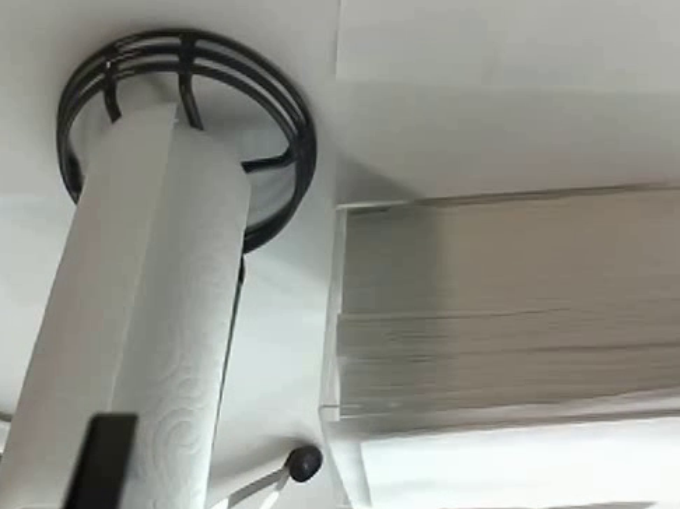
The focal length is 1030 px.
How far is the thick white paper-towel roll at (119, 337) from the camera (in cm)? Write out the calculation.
Physical span ≈ 9.1 cm
Edges: (43, 317), (223, 365)
Apparent span = sqrt((223 - 43)^2 + (365 - 317)^2) = 186 px
Distance = focal length * physical span / apparent span = 1030 * 9.1 / 186 = 50.4 cm
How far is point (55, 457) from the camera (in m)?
0.429
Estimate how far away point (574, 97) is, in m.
0.601
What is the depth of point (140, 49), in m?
0.594
